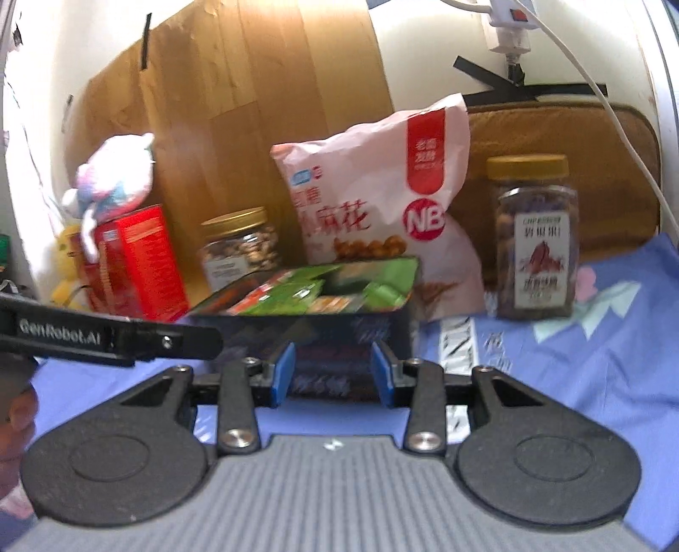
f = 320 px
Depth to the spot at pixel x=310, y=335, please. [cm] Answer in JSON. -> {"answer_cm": 22.4}
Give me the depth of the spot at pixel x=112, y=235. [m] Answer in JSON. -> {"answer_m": 0.368}
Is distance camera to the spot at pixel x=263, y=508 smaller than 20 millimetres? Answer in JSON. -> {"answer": false}
